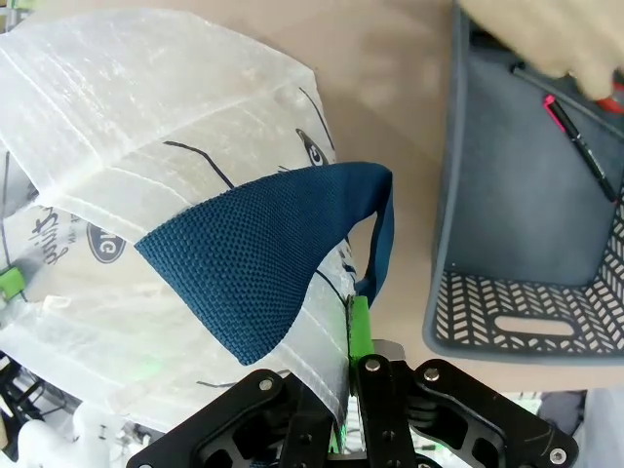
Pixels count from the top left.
Q: Of the two, the spot at pixel 272,39 and the pen seen at 579,146, which one is farther back?
A: The spot at pixel 272,39.
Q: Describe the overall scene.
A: A black gripper with green tips is at a whitish, printed bag that has a wide dark blue woven strap. To the right, a dark grey plastic basket with slotted sides sits on a beige surface and holds a few items, including a black and pink pen or marker. Some clutter is visible along the lower edge.
Q: Is the spot at pixel 523,223 out past 15 centimetres from the camera?
A: Yes.
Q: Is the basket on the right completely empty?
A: No, it has items in it.
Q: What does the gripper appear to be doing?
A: It seems to be grasping or handling a whitish bag with a dark blue strap.
Q: How far into the scene is the spot at pixel 406,104, counting from the camera? No need to be exact. Spell it out.
A: Thirty-four centimetres.
Q: How far off is the spot at pixel 397,441 from whoever took this picture? No need to be exact. Spell it out.
A: Seven centimetres.
